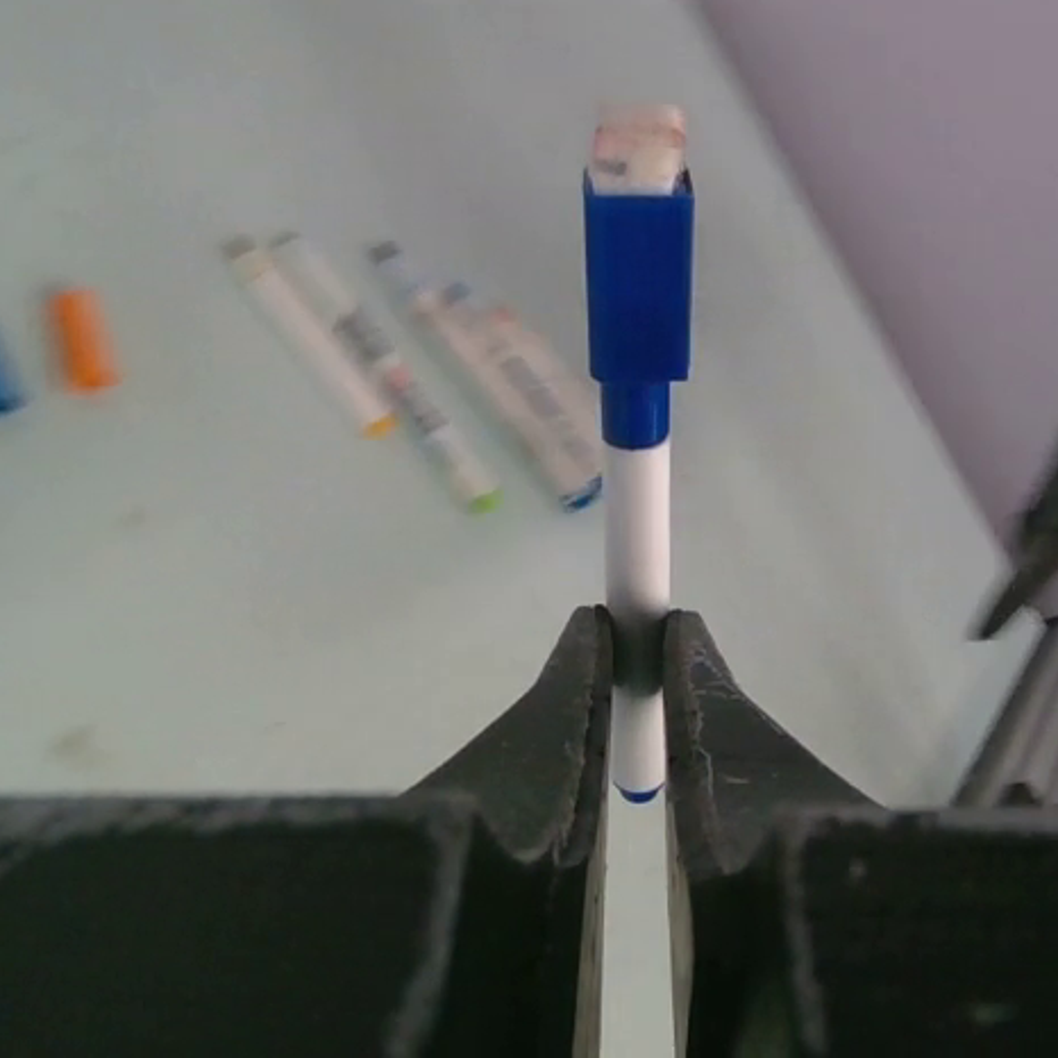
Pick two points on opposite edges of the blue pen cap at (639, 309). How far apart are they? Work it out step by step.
Real size ≈ 1.1 cm
Endpoints: (589, 309), (689, 309)
Size in pixels = 689 - 589 = 100 px
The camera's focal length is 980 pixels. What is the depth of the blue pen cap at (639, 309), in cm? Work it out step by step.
Distance from the camera = focal length * real size / size in pixels = 980 * 1.1 / 100 = 10.8 cm
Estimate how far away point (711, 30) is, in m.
0.756
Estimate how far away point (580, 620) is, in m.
0.135
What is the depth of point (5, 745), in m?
0.253
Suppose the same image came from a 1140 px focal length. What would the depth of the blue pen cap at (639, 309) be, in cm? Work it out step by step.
Distance from the camera = focal length * real size / size in pixels = 1140 * 1.1 / 100 = 12.5 cm
